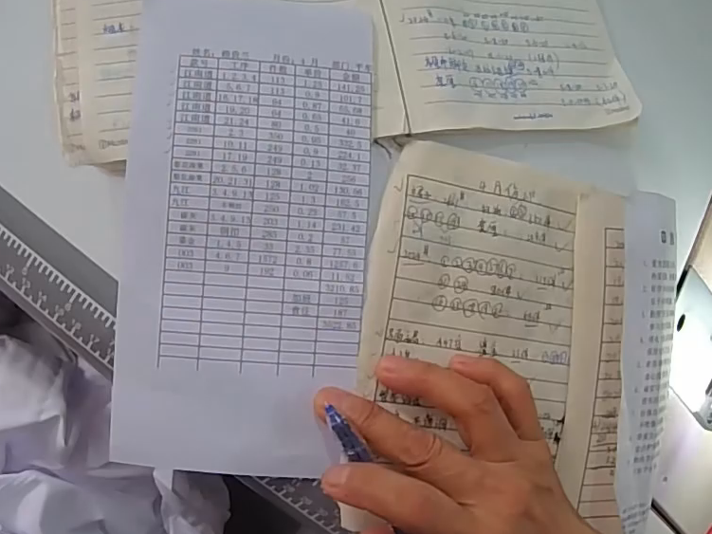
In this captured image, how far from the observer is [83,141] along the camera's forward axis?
0.220m

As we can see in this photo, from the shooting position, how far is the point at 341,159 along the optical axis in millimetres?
249

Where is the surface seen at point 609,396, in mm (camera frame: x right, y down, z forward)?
(130, 61, 269)

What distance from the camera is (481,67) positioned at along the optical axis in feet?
0.878

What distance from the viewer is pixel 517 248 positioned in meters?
0.267

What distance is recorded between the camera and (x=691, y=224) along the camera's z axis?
12.05 inches

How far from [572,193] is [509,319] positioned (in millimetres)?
71

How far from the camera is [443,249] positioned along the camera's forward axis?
0.260 m

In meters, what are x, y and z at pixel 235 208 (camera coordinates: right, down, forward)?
(-0.049, -0.024, 0.237)

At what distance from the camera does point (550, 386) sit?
0.887ft

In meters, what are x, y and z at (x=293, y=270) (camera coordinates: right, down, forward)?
(-0.026, 0.002, 0.244)

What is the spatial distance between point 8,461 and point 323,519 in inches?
10.18

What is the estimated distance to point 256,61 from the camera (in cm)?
24.0

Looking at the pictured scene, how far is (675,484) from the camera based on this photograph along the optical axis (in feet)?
0.959
